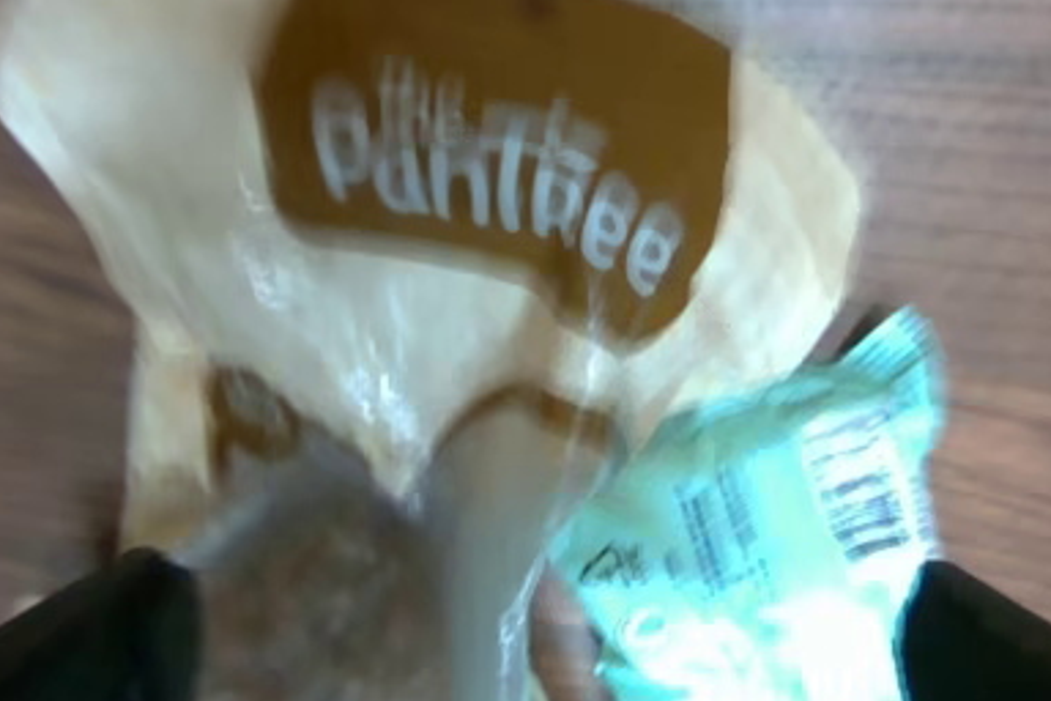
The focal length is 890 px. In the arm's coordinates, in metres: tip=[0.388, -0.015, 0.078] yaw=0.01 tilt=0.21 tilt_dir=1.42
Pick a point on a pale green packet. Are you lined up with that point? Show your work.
Pale green packet: at (743, 554)
Where the gripper would land: (527, 454)
Error right in the picture: about 0.038 m
Error up in the picture: about -0.028 m
Picture right, in the arm's axes = (cos(yaw), sin(yaw)) = (cos(0.01), sin(0.01)) = (1.000, 0.010)
Picture up, in the arm's axes = (-sin(yaw), cos(yaw)) = (-0.010, 1.000)
Move = error right * picture right + error up * picture up = 0.038 * (1.000, 0.010) + (-0.028) * (-0.010, 1.000) = (0.038, -0.028) m
Goal = tip + move = (0.388, -0.015) + (0.038, -0.028) = (0.426, -0.043) m
Length of the move = sqrt(0.038^2 + (-0.028)^2) = 0.047 m
Lined up (within 0.02 m)? 0.047 >= 0.02, so no
